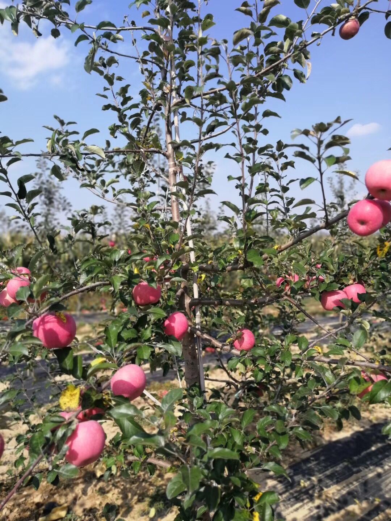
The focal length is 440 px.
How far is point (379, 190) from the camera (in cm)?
93.6
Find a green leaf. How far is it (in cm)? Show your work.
Position in the image: (222, 453)
Edge pixels: (206, 453), (238, 454)
Size in the image = sqrt((238 - 206)^2 + (454 - 453)^2) = 32 px
Physical size ≈ 5.8 cm
Distance from the camera = focal length * physical size / size in the image = 440 * 5.8 / 32 = 79.8 cm
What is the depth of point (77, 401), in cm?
89.6
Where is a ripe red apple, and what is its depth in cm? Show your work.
Position in the image: (85, 443)
Edge pixels: (74, 465), (97, 421)
Size in the image = sqrt((97 - 74)^2 + (465 - 421)^2) = 50 px
Physical size ≈ 9.6 cm
Distance from the camera = focal length * physical size / size in the image = 440 * 9.6 / 50 = 84.5 cm
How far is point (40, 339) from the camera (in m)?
0.953
